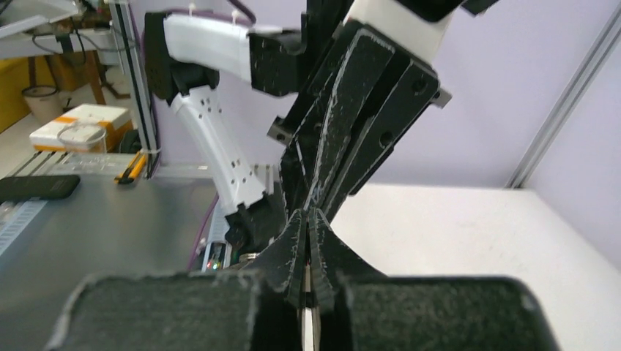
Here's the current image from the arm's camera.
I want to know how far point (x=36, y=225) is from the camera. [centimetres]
58 centimetres.

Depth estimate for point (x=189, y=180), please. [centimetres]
75 centimetres.

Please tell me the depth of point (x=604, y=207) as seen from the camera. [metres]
0.71 metres.

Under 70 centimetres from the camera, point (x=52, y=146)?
No.

